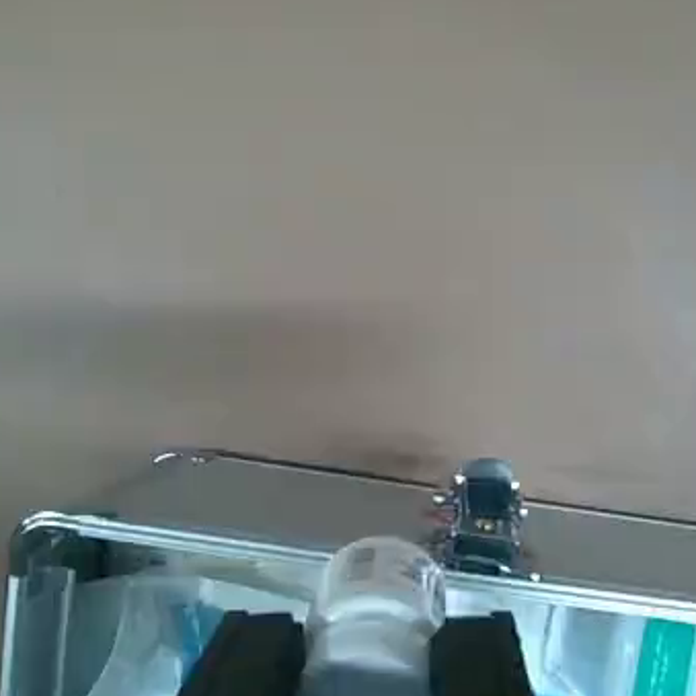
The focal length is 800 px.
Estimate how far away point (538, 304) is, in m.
0.32
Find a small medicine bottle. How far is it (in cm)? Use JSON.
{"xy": [372, 645], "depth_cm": 12.9}
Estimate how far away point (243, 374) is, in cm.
32.7
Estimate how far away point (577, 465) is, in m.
0.32
